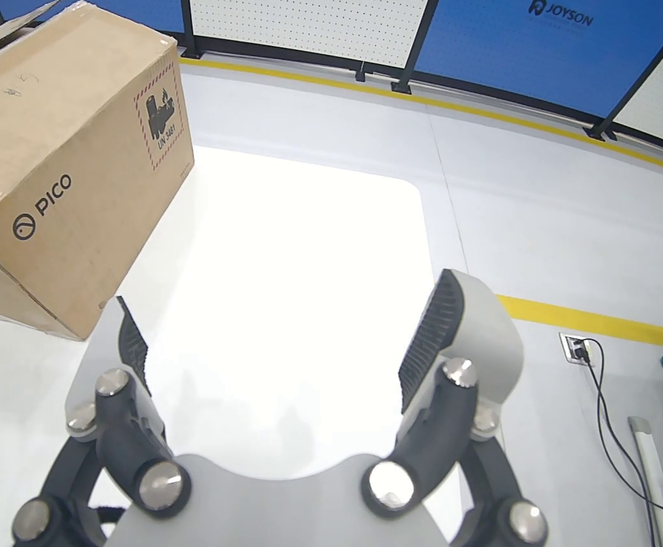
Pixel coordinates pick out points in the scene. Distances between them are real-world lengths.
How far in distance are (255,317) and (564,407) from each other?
119.6cm

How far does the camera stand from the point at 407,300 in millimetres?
374

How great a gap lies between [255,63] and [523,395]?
2.341 meters

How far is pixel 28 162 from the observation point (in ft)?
0.560

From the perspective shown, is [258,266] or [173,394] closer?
[173,394]

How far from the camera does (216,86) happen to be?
175.5 cm

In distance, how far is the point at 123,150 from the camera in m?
0.260

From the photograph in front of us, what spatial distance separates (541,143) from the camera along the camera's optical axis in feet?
6.766

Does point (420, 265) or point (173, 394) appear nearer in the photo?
point (173, 394)

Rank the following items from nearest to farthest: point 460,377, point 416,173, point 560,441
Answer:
point 460,377 < point 560,441 < point 416,173

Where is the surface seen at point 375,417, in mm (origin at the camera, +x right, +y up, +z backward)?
(39, -137, -297)

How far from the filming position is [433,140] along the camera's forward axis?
182.3 cm

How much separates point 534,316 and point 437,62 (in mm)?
1736

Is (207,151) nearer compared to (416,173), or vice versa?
(207,151)

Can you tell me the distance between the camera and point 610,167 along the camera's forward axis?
6.871 feet

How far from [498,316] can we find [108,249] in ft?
1.061

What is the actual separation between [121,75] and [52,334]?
0.253 metres

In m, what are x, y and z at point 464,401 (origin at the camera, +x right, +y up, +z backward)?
(0.030, -0.030, -0.074)

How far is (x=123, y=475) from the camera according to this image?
0.058m

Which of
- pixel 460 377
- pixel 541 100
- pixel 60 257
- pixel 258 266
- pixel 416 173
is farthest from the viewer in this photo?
pixel 541 100

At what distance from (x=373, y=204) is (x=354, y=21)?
6.693 ft

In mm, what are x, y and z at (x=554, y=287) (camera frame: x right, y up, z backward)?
(937, -68, -1395)

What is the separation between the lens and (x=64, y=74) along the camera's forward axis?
0.749 ft
